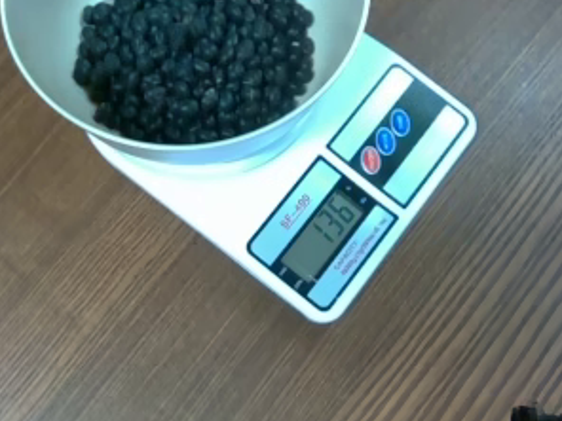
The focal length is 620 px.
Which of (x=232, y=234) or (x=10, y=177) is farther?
(x=10, y=177)

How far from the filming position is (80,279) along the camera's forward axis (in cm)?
33.9

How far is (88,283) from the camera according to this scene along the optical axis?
13.32 inches

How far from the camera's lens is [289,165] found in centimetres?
34.0

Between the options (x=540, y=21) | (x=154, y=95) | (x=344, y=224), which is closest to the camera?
(x=154, y=95)

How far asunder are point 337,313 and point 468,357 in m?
0.08

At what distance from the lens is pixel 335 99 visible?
0.35m

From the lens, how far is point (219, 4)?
12.94 inches

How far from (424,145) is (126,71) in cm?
16.9

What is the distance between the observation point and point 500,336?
0.34 metres

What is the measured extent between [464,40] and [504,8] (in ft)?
0.12

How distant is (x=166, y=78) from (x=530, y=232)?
0.728 ft

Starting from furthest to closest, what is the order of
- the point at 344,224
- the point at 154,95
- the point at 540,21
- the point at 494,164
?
the point at 540,21
the point at 494,164
the point at 344,224
the point at 154,95

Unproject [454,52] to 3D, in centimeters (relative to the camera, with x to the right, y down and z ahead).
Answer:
(10.7, -9.8, 39.3)

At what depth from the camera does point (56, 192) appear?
353 mm

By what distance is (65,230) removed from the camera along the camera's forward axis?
0.35 m

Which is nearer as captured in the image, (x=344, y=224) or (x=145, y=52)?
(x=145, y=52)

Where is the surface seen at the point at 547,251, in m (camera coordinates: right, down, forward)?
(0.150, 0.023, 0.360)

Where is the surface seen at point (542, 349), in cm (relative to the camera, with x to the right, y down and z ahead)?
(14.1, 7.6, 34.4)

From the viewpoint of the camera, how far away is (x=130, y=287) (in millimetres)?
339

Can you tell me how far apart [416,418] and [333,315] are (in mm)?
70

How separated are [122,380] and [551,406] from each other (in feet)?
0.76

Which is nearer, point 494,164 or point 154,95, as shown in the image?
point 154,95
